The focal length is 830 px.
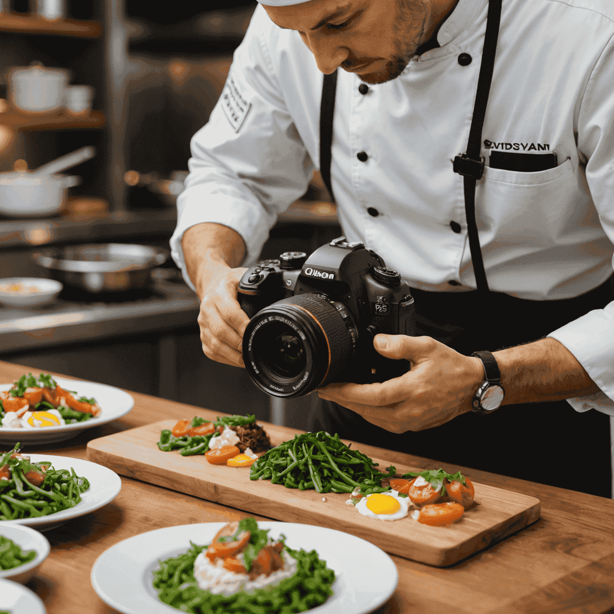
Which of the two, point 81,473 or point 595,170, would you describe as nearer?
point 81,473

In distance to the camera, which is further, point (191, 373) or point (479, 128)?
point (191, 373)

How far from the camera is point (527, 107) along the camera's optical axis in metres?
1.38

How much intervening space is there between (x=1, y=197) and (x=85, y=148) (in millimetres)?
625

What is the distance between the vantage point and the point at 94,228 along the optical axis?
3.36 metres

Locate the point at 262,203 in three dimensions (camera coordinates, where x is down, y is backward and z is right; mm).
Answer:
(-225, -1796, -96)

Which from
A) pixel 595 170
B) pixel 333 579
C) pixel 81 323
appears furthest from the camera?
pixel 81 323

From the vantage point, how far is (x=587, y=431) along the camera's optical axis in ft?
5.06

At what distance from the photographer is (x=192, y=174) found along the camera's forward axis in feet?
5.91

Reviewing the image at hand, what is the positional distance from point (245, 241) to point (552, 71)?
0.68 m

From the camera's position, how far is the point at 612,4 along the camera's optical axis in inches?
51.4

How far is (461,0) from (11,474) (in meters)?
0.99

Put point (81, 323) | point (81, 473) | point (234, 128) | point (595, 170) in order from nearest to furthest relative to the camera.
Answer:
1. point (81, 473)
2. point (595, 170)
3. point (234, 128)
4. point (81, 323)

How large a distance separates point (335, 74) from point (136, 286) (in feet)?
4.86

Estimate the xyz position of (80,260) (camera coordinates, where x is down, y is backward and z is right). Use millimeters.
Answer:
(-175, -3109, -852)

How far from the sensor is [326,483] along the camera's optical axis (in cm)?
114

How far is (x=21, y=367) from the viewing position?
1.74m

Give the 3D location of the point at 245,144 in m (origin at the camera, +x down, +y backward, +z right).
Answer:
(-0.34, -1.71, -0.13)

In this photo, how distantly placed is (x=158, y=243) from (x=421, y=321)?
2270 mm

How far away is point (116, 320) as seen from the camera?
2710 millimetres

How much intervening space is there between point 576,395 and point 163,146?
3.11 metres

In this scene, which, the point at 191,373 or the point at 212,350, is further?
the point at 191,373

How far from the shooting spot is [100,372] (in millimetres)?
2749
